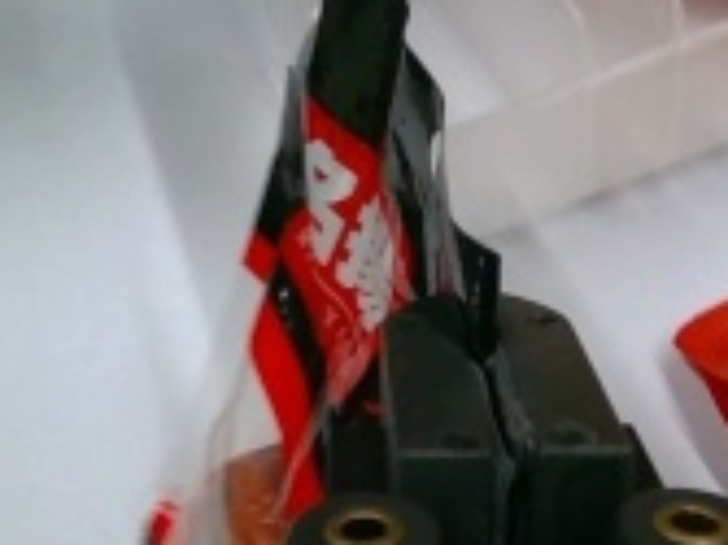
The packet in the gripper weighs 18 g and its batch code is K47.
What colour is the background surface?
white

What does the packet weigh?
18 g

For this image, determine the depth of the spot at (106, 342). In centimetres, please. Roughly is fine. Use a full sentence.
From the viewpoint of this photo, the spot at (106, 342) is 26 centimeters away.

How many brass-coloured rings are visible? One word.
two

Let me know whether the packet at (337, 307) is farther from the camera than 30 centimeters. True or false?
False

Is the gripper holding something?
yes, a packet

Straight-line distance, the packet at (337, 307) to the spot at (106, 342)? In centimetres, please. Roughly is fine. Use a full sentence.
The Euclidean distance from the packet at (337, 307) to the spot at (106, 342) measures 14 centimeters.

